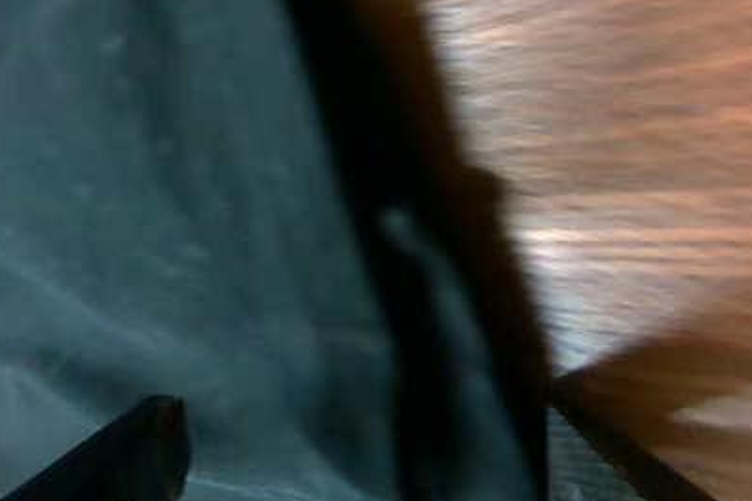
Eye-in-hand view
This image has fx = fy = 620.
[INFO] shift to point the jaws at the dark fabric near (90, 234): left 0.064 m and up 0.005 m
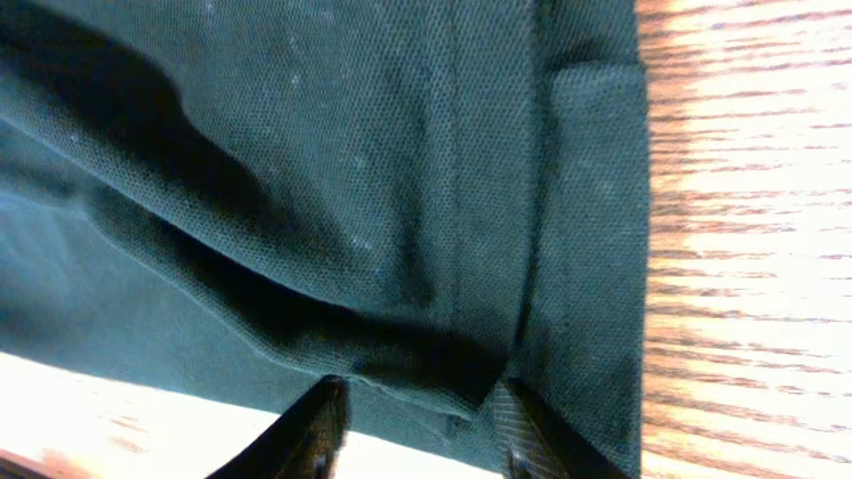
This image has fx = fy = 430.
[INFO] shift to point the jaws at the dark fabric near (324, 184): left 0.023 m and up 0.041 m
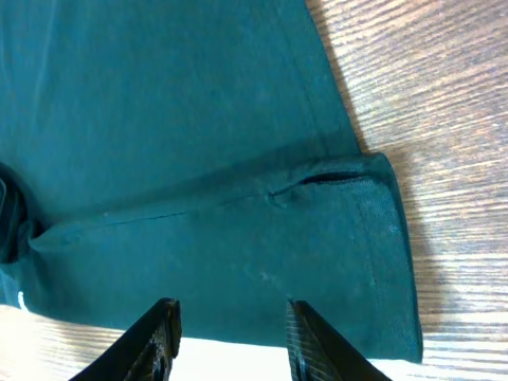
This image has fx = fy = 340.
[INFO] shift to point the jaws at the dark fabric near (149, 112): left 0.057 m and up 0.022 m
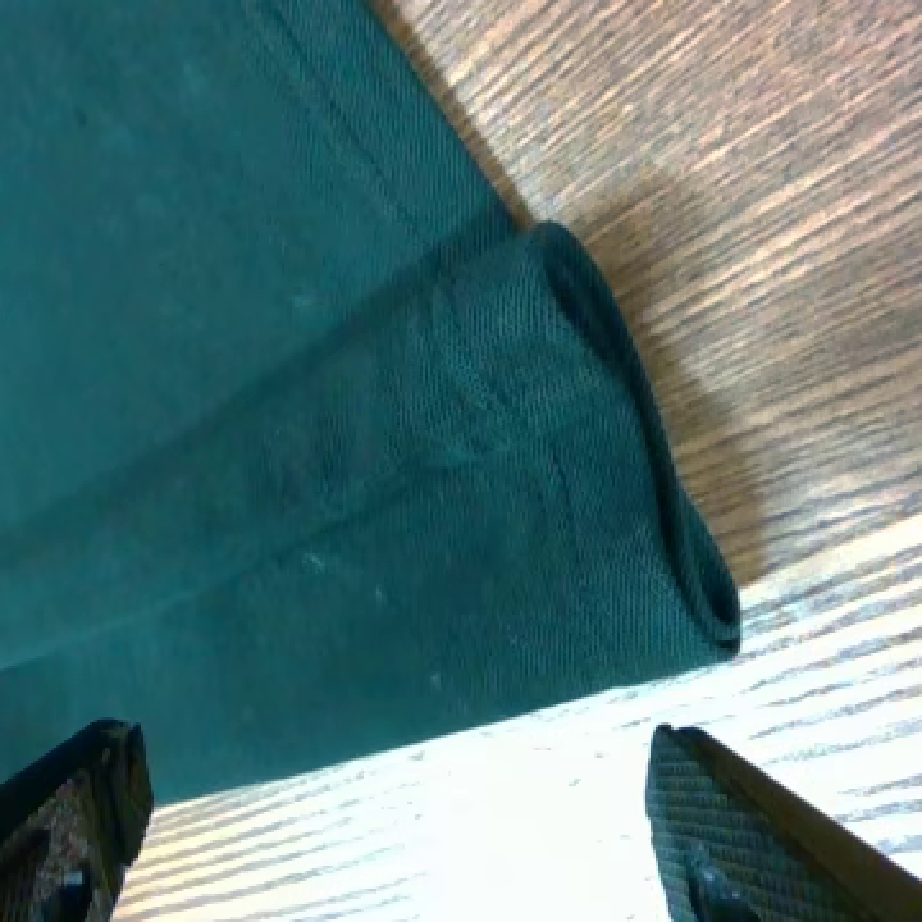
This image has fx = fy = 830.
[INFO] shift to point the jaws at the cloth near (124, 400): left 0.063 m and up 0.004 m
